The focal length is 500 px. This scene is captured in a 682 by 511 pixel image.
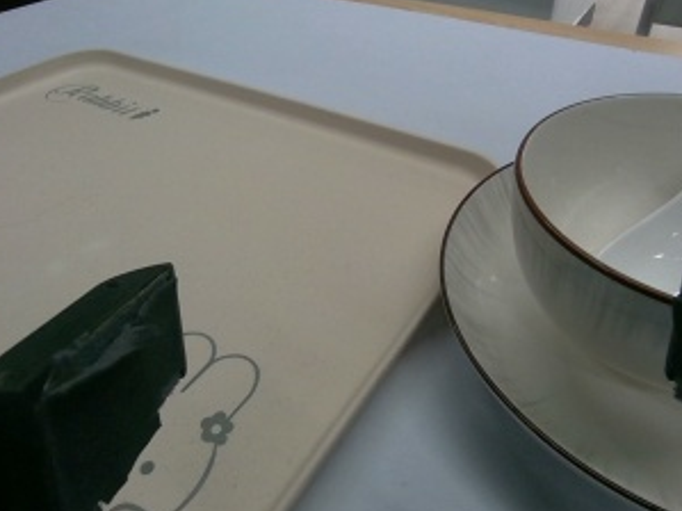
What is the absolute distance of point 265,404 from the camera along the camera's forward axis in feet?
0.592

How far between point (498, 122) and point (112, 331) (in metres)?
0.297

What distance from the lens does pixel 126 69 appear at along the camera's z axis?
0.405 m

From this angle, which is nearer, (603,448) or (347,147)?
(603,448)

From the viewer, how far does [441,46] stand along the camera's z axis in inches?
16.25

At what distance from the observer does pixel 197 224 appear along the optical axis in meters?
0.257

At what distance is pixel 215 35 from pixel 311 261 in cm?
32.6

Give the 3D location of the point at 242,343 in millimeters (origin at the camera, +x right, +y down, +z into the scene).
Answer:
(-38, 35, 201)

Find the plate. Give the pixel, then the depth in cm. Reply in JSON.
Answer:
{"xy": [502, 354], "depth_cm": 17.4}

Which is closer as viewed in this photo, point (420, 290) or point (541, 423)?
point (541, 423)

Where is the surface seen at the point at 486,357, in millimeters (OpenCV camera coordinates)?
(49, 34, 164)

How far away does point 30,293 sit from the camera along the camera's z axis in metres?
0.231

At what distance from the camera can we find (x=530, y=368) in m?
0.173

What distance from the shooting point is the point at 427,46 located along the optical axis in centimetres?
41.5

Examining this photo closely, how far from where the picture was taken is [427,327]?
7.90 inches

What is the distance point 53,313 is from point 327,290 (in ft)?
0.384

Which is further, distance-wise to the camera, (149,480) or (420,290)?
(420,290)

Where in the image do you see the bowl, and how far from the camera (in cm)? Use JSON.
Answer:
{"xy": [582, 261], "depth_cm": 12.1}

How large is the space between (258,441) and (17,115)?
0.320 m
